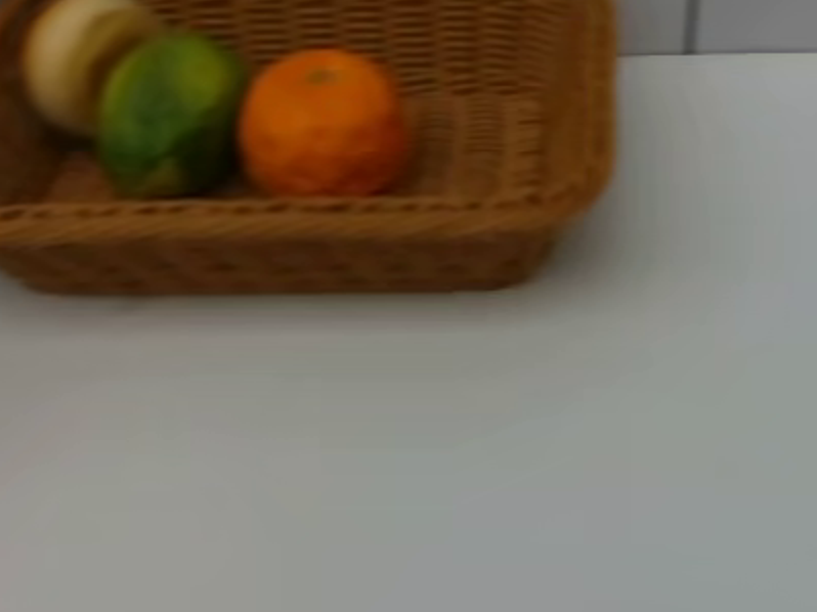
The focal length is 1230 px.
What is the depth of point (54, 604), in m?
0.446
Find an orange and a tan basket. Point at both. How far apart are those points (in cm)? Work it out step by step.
Orange: at (322, 129), depth ≈ 53.2 cm
Tan basket: at (498, 52), depth ≈ 62.2 cm
Difference across the image ≈ 9.1 cm
Depth difference = 62.2 - 53.2 = 9.0 cm
Straight-line distance = √(difference across the image² + depth difference²) = √(9.1² + 9.0²) = 12.8 cm
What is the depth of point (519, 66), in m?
0.626
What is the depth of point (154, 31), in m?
0.587
